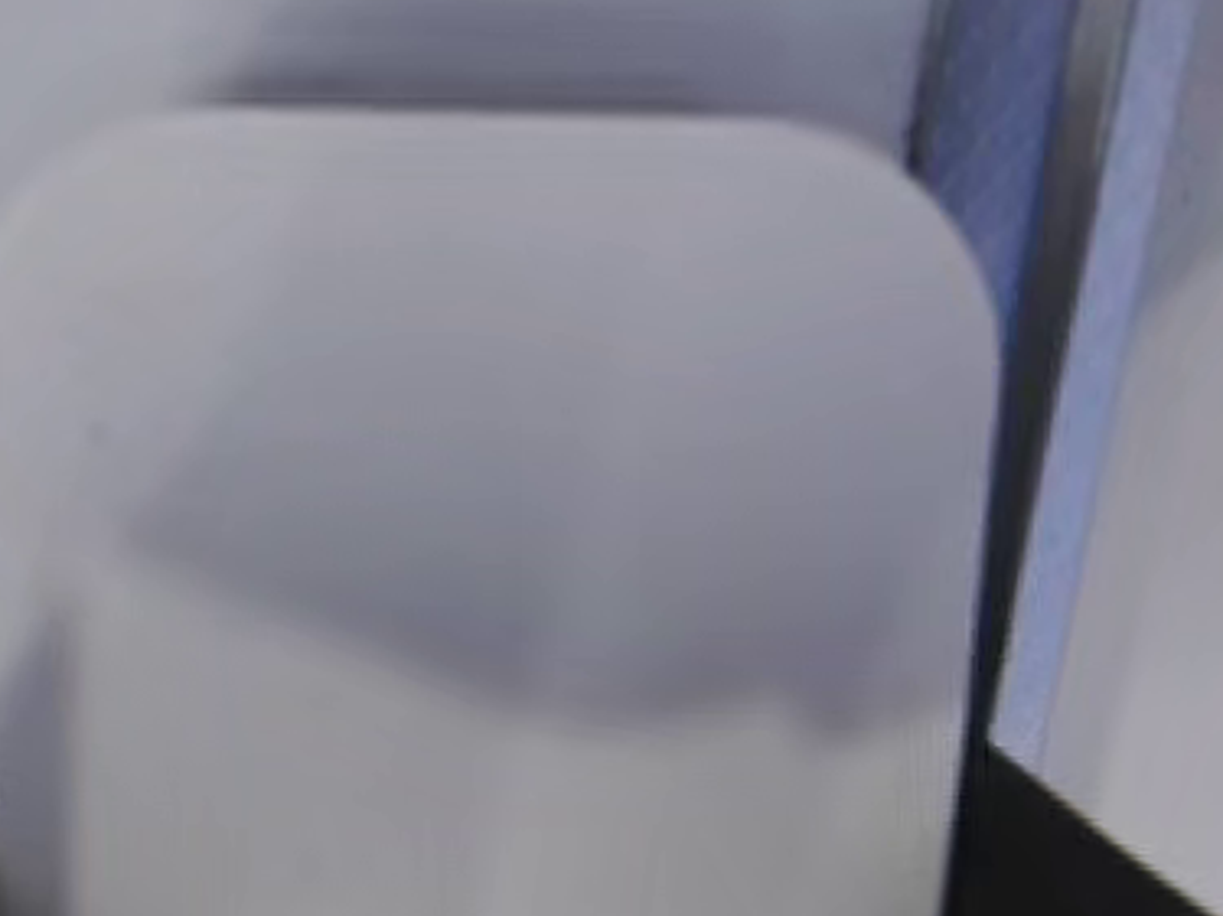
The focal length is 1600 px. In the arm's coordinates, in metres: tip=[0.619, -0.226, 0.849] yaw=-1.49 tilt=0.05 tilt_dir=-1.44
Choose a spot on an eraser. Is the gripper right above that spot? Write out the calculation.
Eraser: pixel (477, 702)
Where the gripper would land: (468, 843)
Error right in the image ≈ -0.001 m
Error up in the image ≈ 0.022 m
Image right, in the arm's axes = (cos(yaw), sin(yaw)) = (cos(-1.49), sin(-1.49)) = (0.081, -0.997)
Image up, in the arm's axes = (-sin(yaw), cos(yaw)) = (0.997, 0.081)
Move = error right × image right + error up × image up = -0.001 × (0.081, -0.997) + 0.022 × (0.997, 0.081) = (0.022, 0.003) m
Target = tip + move = (0.619, -0.226) + (0.022, 0.003) = (0.641, -0.223) m
Length of the move = √(0.022² + 0.003²) = 0.022 m
Lined up (within 0.02 m)? 0.022 ≥ 0.02, so no
